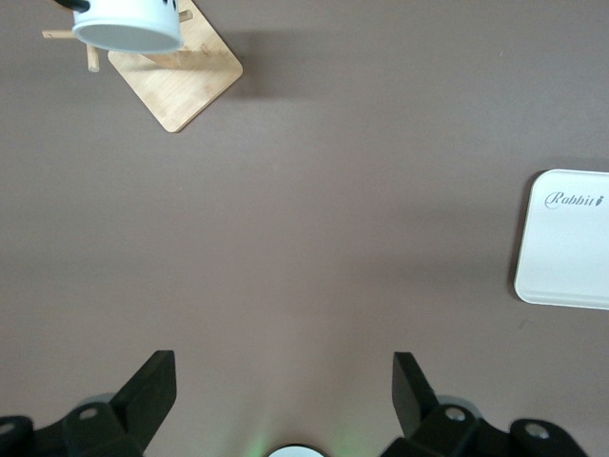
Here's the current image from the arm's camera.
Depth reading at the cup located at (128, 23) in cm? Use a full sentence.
Looking through the camera, the cup located at (128, 23) is about 30.8cm away.
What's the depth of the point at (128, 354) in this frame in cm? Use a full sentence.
The z-distance from the camera to the point at (128, 354) is 68.9cm.
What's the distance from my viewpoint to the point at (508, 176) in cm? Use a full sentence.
The distance between the lens and the point at (508, 176) is 58.4cm.
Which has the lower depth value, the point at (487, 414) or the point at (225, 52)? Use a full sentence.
Between the point at (487, 414) and the point at (225, 52), the one more in the foreground is the point at (225, 52).
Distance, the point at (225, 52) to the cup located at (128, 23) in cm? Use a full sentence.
The straight-line distance between the point at (225, 52) and the cup located at (128, 23) is 28.1cm.
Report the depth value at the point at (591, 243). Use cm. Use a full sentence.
The distance between the lens and the point at (591, 243) is 59.2cm.
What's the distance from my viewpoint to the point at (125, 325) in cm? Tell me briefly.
From the lens, the point at (125, 325) is about 67.7cm away.
